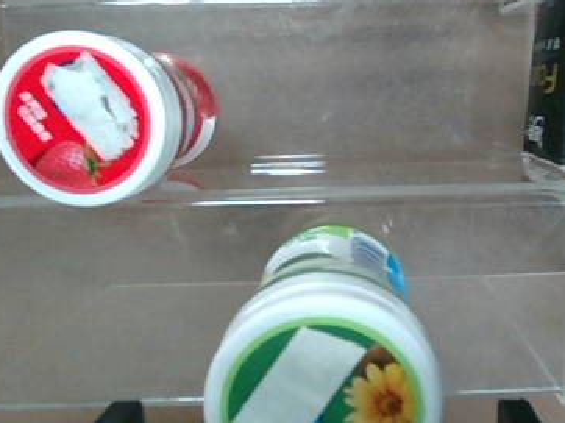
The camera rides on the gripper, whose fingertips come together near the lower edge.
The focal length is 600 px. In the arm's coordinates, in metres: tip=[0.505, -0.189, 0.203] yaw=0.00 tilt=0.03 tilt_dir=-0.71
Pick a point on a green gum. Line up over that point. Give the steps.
Green gum: pixel (323, 389)
Where the gripper would land: (323, 407)
Error right in the image ≈ 0.002 m
Error up in the image ≈ 0.015 m
Image right, in the arm's axes = (cos(yaw), sin(yaw)) = (cos(0.00), sin(0.00)) = (1.000, 0.000)
Image up, in the arm's axes = (-sin(yaw), cos(yaw)) = (0.000, 1.000)
Move = error right * image right + error up * image up = 0.002 * (1.000, 0.000) + 0.015 * (0.000, 1.000) = (0.002, 0.015) m
Target = tip + move = (0.505, -0.189) + (0.002, 0.015) = (0.507, -0.174) m
Length of the move = sqrt(0.002^2 + 0.015^2) = 0.015 m
Lined up before the move (within 0.02 m)? 0.015 < 0.02, so yes
